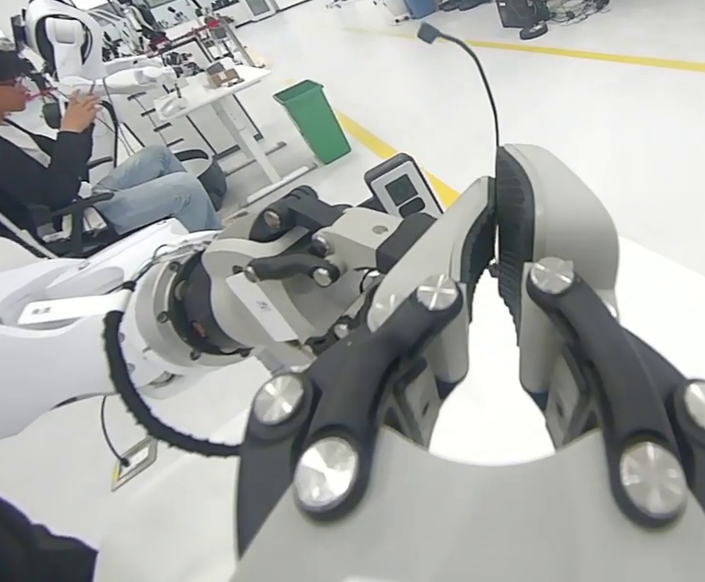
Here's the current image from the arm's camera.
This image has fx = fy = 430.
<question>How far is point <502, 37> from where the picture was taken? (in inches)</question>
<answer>122.0 inches</answer>
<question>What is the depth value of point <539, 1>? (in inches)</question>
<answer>114.2 inches</answer>
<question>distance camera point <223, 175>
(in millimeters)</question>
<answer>2985 millimeters</answer>
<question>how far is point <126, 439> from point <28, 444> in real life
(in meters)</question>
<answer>0.488 meters</answer>
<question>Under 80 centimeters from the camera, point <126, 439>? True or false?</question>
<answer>false</answer>
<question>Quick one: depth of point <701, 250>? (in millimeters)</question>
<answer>1063 millimeters</answer>
